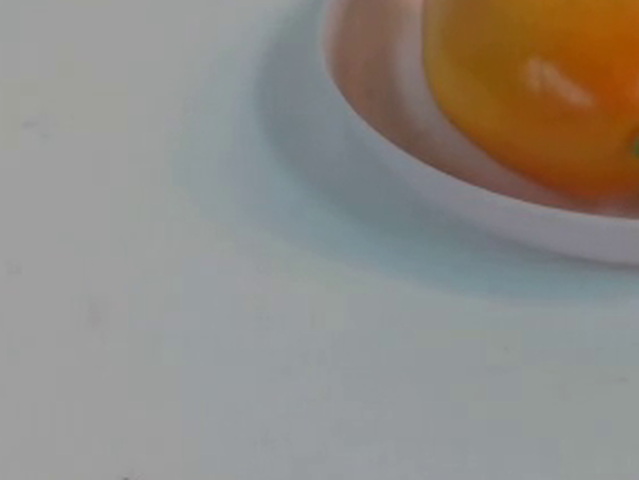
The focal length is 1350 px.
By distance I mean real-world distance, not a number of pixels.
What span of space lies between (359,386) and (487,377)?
29 millimetres

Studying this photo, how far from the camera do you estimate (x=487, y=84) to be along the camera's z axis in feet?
1.017

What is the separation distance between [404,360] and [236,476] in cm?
4.8

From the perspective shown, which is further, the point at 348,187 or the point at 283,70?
the point at 283,70

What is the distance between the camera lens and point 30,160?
0.380 metres

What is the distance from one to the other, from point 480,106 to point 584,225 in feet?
0.120

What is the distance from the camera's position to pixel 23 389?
1.018ft

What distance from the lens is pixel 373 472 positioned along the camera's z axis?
11.06 inches

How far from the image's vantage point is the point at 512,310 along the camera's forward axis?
0.314 metres

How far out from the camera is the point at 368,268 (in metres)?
0.331

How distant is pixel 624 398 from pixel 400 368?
0.050 metres

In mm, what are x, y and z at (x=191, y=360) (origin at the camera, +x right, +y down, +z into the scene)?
(-30, 28, 313)

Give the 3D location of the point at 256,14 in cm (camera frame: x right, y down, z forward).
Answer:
(-1.9, -7.0, 42.8)

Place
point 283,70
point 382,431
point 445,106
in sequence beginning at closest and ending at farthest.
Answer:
point 382,431 → point 445,106 → point 283,70

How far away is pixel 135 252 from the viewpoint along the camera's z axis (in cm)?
34.5

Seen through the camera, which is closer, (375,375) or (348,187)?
(375,375)

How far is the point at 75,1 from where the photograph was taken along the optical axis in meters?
0.445

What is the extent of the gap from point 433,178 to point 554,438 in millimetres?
72

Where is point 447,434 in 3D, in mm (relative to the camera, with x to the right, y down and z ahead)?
(27, 42, 287)

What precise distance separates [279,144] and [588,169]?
9.9 centimetres

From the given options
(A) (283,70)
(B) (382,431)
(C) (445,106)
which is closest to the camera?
(B) (382,431)

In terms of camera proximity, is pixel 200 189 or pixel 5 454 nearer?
pixel 5 454

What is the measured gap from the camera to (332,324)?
0.317m
